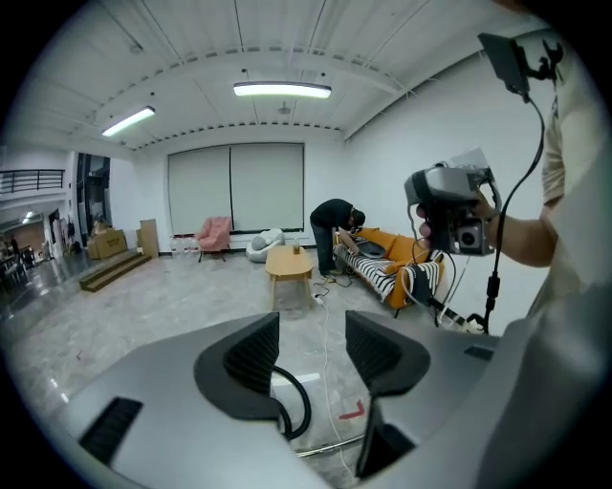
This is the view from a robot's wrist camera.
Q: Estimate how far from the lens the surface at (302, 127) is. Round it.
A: 278 cm.
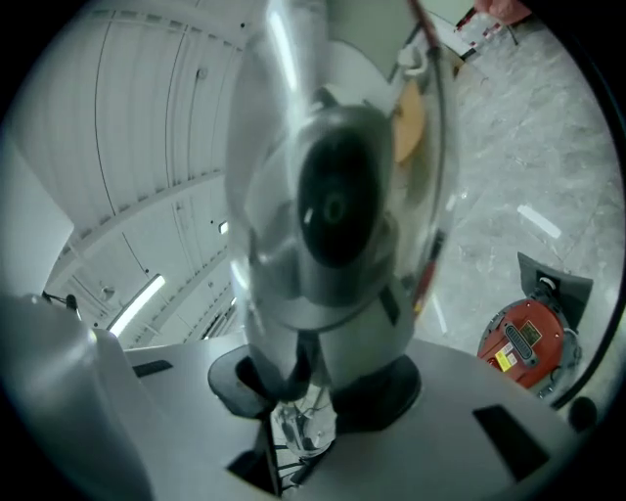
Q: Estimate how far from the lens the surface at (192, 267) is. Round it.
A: 234 cm.
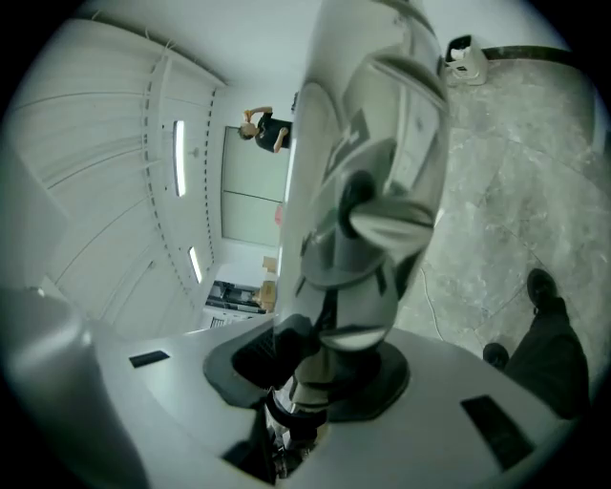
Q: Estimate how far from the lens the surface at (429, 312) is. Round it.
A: 59 cm.
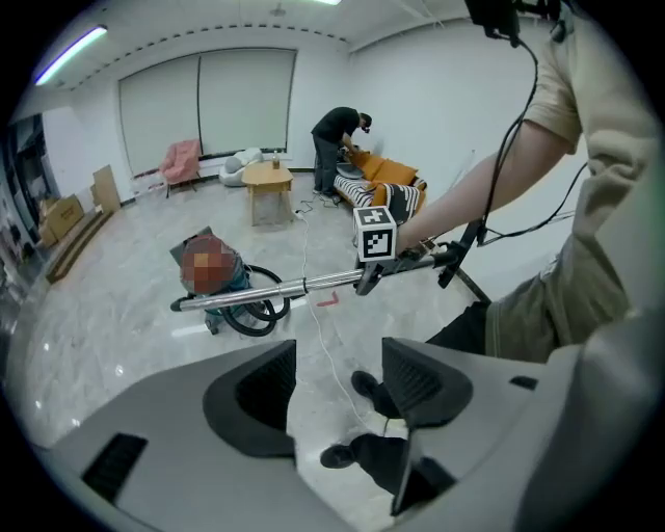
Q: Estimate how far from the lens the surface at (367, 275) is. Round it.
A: 32 cm.
